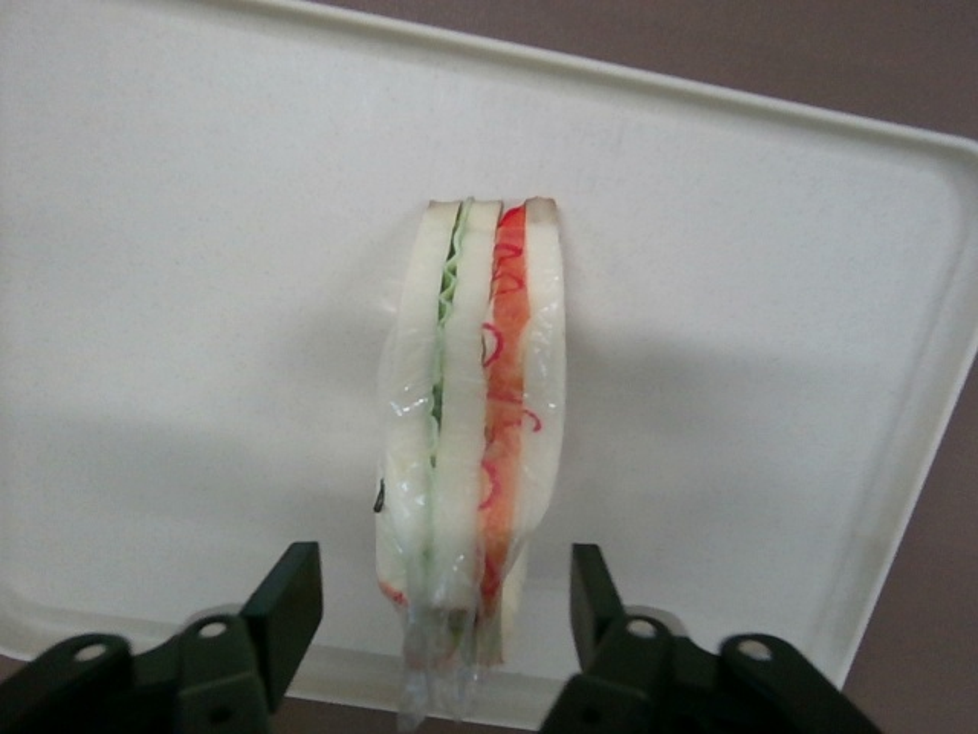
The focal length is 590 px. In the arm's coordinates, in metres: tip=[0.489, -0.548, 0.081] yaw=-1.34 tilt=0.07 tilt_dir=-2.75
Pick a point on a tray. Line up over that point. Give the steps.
Tray: at (199, 259)
Where the gripper would land: (449, 564)
Offset right in the image ≈ -0.094 m
Offset up in the image ≈ 0.081 m
Image right, in the arm's axes = (cos(yaw), sin(yaw)) = (cos(-1.34), sin(-1.34)) = (0.229, -0.973)
Image up, in the arm's axes = (-sin(yaw), cos(yaw)) = (0.973, 0.229)
Move = offset right * image right + offset up * image up = -0.094 * (0.229, -0.973) + 0.081 * (0.973, 0.229) = (0.057, 0.110) m
Target = tip + move = (0.489, -0.548) + (0.057, 0.110) = (0.546, -0.438) m
Distance to move = sqrt(0.057^2 + 0.110^2) = 0.124 m
Lined up before the move (within 0.02 m)? 0.124 >= 0.02, so no
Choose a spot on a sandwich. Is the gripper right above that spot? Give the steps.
Sandwich: at (471, 444)
Where the gripper would land: (449, 564)
Offset right in the image ≈ 0.007 m
Offset up in the image ≈ 0.035 m
Image right, in the arm's axes = (cos(yaw), sin(yaw)) = (cos(-1.34), sin(-1.34)) = (0.229, -0.973)
Image up, in the arm's axes = (-sin(yaw), cos(yaw)) = (0.973, 0.229)
Move = offset right * image right + offset up * image up = 0.007 * (0.229, -0.973) + 0.035 * (0.973, 0.229) = (0.036, 0.001) m
Target = tip + move = (0.489, -0.548) + (0.036, 0.001) = (0.525, -0.547) m
Distance to move = sqrt(0.036^2 + 0.001^2) = 0.036 m
Lined up (within 0.02 m)? 0.036 >= 0.02, so no
